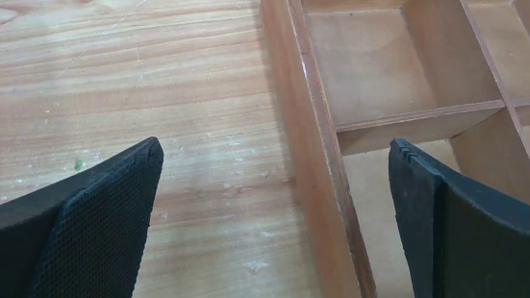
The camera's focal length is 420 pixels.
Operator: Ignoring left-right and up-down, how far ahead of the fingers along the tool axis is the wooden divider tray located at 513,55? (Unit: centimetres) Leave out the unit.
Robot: 10.0
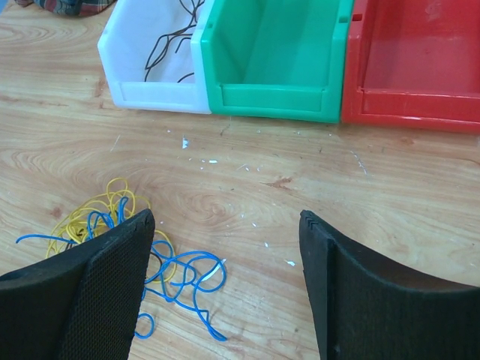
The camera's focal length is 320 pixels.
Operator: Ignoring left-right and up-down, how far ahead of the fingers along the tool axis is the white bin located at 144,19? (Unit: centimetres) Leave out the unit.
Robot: 29.1
